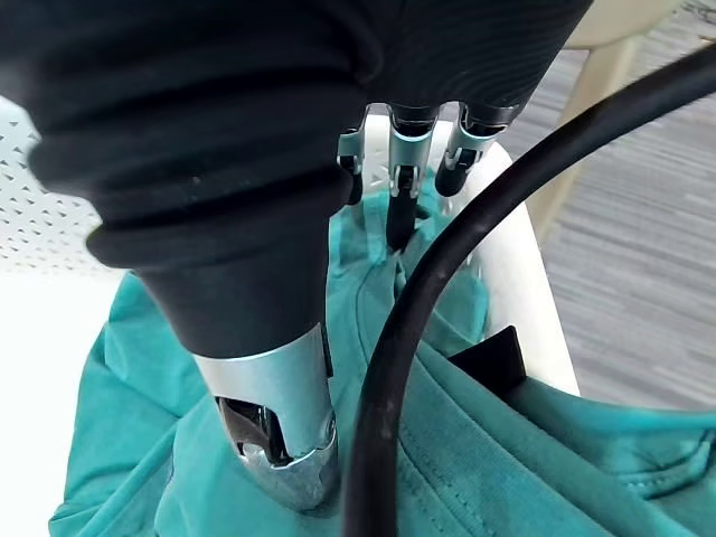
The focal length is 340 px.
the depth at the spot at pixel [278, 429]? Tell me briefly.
Roughly 6.8 centimetres.
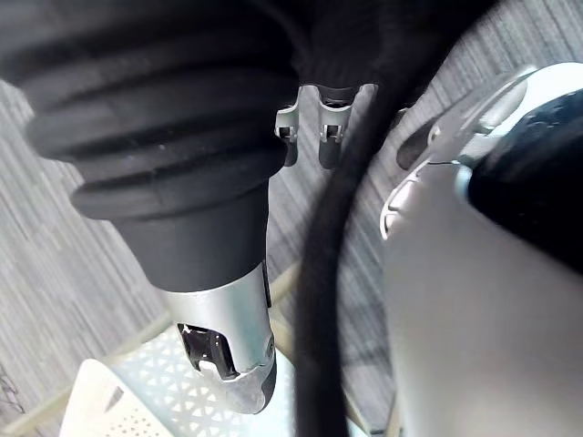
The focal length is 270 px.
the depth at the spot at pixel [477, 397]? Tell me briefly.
Roughly 6.3 centimetres.
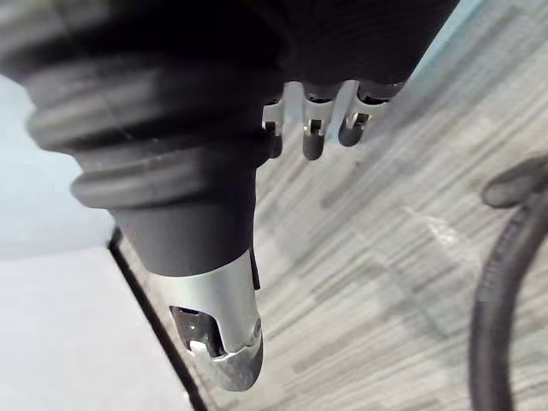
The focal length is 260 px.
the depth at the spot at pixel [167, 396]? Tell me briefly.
Roughly 101.5 centimetres.
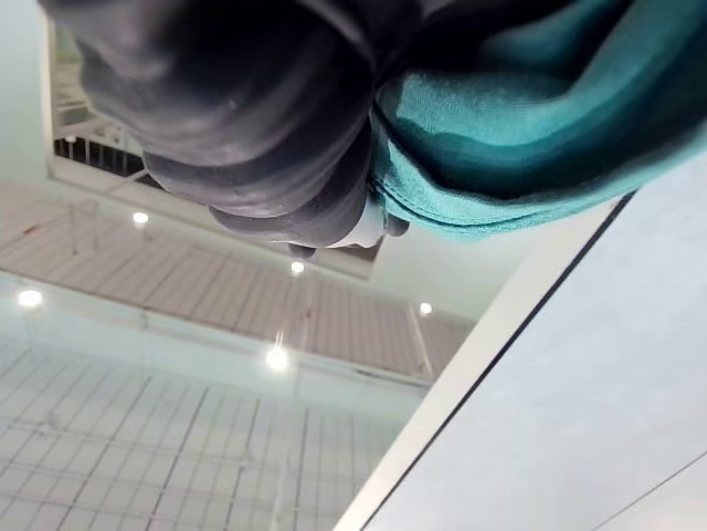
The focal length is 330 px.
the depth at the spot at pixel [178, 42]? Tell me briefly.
Roughly 4.1 centimetres.
